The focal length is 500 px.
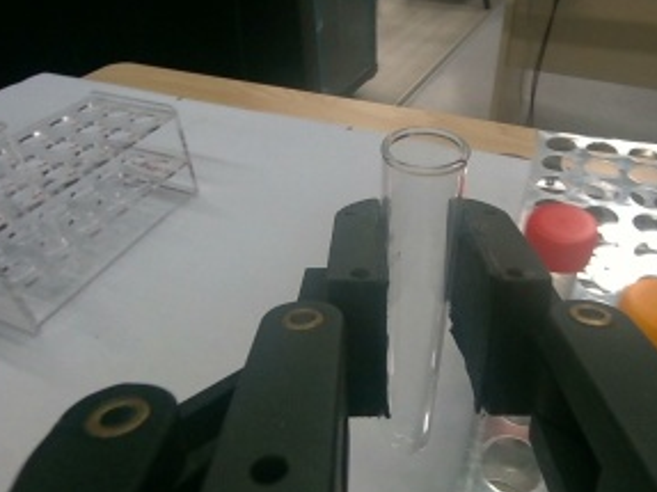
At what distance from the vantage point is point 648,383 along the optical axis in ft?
0.181

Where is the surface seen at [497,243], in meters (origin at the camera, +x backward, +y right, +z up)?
(-0.082, 0.029, 0.000)

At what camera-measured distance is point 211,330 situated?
0.296 meters

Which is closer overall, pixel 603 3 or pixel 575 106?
pixel 603 3

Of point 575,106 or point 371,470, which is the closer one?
point 371,470

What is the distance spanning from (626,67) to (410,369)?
153.8 centimetres

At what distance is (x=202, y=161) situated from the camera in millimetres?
446

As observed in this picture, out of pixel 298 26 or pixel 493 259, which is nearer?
pixel 493 259

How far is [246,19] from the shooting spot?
1.429 metres

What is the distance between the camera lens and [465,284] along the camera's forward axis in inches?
3.43

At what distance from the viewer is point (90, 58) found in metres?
1.200

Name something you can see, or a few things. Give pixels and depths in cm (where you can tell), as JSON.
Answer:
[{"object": "metal rack", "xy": [628, 179], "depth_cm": 25.5}, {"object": "clear glass tube", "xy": [417, 271]}]

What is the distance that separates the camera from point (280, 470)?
5.1cm

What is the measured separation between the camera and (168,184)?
0.412m

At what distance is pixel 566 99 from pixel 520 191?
6.295 feet

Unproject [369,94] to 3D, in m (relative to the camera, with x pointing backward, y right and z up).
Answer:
(-2.133, 0.182, 0.649)

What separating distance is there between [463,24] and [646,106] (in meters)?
1.289

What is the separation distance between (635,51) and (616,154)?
128.1cm
